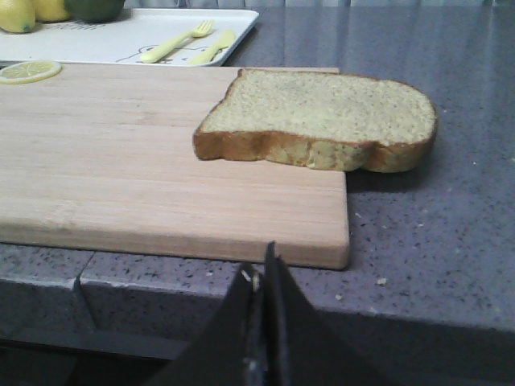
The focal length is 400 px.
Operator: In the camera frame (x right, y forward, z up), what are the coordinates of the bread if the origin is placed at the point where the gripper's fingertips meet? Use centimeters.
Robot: (4.1, 13.0, 7.1)
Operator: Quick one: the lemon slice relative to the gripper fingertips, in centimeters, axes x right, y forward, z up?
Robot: (-21.1, 26.7, 14.1)
